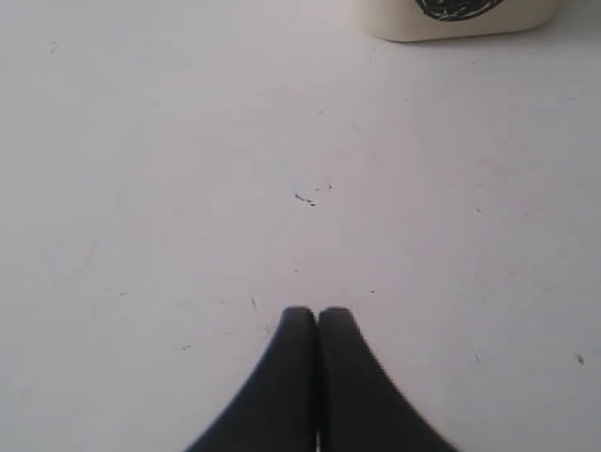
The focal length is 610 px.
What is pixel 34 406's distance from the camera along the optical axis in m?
0.248

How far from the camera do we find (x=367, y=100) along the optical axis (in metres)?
0.381

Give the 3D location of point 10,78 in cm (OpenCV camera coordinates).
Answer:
(-20.2, -10.3, 42.4)

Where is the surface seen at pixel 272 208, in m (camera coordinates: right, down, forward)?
(-0.015, -0.009, 0.319)

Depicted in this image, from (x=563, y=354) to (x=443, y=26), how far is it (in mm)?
241

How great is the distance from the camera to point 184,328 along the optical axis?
26.9 centimetres

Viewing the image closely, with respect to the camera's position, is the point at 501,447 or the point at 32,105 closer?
the point at 501,447

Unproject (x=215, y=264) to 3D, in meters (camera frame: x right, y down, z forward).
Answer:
(-0.041, 0.018, 0.293)

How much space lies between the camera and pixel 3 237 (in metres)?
0.315

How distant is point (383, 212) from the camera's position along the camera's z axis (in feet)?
1.023

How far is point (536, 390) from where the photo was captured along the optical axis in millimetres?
240

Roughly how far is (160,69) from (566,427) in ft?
1.081

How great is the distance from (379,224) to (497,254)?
0.058m

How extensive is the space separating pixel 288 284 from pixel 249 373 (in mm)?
48

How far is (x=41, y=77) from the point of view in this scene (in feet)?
1.385

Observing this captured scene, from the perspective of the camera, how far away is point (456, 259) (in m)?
0.288

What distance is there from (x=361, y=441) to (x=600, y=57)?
401mm

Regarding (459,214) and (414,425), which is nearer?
(414,425)

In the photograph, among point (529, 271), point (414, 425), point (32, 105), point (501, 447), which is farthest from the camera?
point (32, 105)

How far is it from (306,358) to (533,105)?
1.054 feet

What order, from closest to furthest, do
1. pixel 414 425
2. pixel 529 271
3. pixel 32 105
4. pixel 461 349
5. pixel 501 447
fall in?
1. pixel 414 425
2. pixel 501 447
3. pixel 461 349
4. pixel 529 271
5. pixel 32 105

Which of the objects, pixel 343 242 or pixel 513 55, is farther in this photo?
pixel 513 55

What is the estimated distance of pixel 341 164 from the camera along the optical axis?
340 mm
